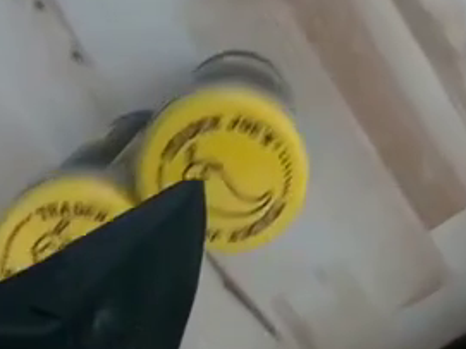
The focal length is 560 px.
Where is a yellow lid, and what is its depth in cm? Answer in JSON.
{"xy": [224, 140], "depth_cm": 15.3}
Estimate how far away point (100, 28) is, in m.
0.25
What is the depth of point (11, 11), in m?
0.25
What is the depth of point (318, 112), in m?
0.27
